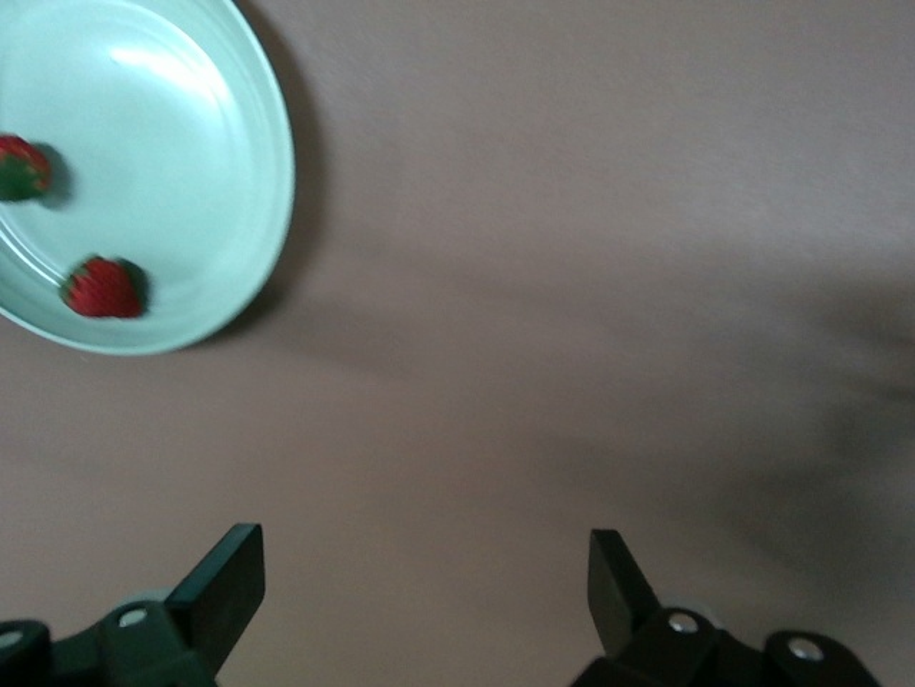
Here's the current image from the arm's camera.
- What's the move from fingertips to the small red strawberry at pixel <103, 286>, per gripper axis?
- 0.168 m to the left, 0.083 m up, 0.117 m forward
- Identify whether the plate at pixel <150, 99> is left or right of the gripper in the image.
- left
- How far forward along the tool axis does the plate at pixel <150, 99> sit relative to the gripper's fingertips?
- 0.119 m
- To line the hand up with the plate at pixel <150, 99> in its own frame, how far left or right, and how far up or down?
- 0.142 m to the left, 0.174 m up
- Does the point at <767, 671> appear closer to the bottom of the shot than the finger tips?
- yes
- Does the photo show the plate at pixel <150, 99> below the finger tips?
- no
